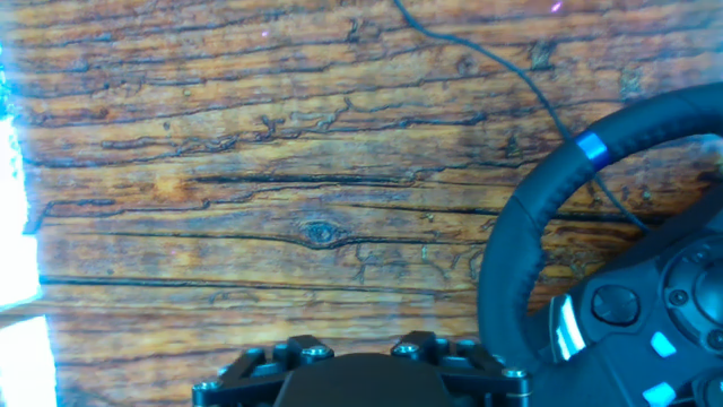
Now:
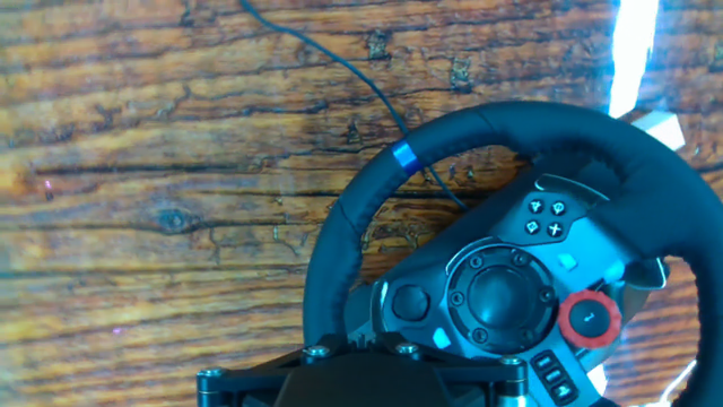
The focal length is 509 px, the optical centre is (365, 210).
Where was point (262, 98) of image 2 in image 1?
[420, 110]
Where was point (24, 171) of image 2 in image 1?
[186, 177]
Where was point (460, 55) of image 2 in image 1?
[630, 66]
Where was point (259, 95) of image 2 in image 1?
[417, 107]
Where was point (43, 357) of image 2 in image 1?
[173, 376]
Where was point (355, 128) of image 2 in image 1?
[515, 141]
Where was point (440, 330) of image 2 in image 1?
[659, 335]
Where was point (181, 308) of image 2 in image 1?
[319, 330]
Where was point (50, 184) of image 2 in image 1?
[208, 192]
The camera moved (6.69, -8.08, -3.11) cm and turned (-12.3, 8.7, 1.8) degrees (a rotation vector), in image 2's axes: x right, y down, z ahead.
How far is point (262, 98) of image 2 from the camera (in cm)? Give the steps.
Match in image 1: (420, 110)
Lens distortion: small
Without the rotation = (420, 110) rotated by (12.3, -8.7, -1.8) degrees = (338, -10)
Disparity in y = -10 - 98 = -108 px
Pixels from centre = -10 - 210 = -220 px
Depth = (focal length * move down - pixels from centre * move ahead) / disparity = (509 * (-8.08) - (-220) * (-3.11)) / (-108) = (-4112.72 - 684.2) / (-108) = -4796.92 / (-108) = 44.4 cm
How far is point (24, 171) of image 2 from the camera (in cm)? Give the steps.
Match in image 1: (186, 177)
Lens distortion: small
Without the rotation = (186, 177) rotated by (12.3, -8.7, -1.8) degrees = (81, 65)
Disparity in y = 65 - 171 = -106 px
Pixels from centre = 65 - 210 = -145 px
Depth = (focal length * move down - pixels from centre * move ahead) / disparity = (509 * (-8.08) - (-145) * (-3.11)) / (-106) = (-4112.72 - 450.95) / (-106) = -4563.67 / (-106) = 43.1 cm
